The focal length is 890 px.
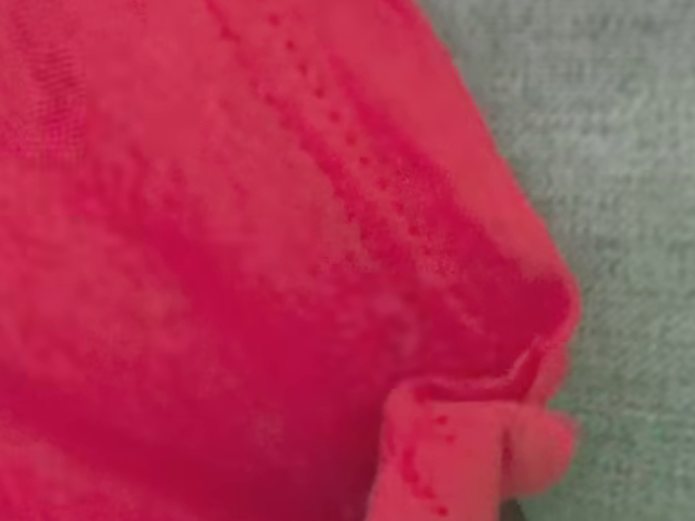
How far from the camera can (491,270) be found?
3.18 inches

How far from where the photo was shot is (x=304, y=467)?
0.09m

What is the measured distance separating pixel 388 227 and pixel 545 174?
1.5 centimetres

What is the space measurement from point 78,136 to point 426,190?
0.04 meters

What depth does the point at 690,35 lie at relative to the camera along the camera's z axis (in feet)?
0.26

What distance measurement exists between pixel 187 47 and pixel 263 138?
0.01m

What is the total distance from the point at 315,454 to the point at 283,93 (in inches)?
1.35

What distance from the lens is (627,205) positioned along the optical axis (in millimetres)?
80

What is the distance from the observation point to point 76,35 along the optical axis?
90 mm

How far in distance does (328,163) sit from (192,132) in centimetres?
1.3

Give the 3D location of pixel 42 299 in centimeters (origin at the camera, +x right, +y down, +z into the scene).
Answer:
(-3.0, 0.4, 9.4)

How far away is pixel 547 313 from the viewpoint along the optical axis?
8.1cm

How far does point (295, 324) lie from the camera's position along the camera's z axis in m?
0.09

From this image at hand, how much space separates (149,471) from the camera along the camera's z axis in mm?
93

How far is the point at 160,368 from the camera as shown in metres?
0.09

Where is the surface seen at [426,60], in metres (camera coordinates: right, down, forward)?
(0.007, -0.018, 0.082)

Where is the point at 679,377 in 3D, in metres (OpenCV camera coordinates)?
(0.030, 0.011, 0.080)

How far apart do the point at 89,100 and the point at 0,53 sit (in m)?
0.01
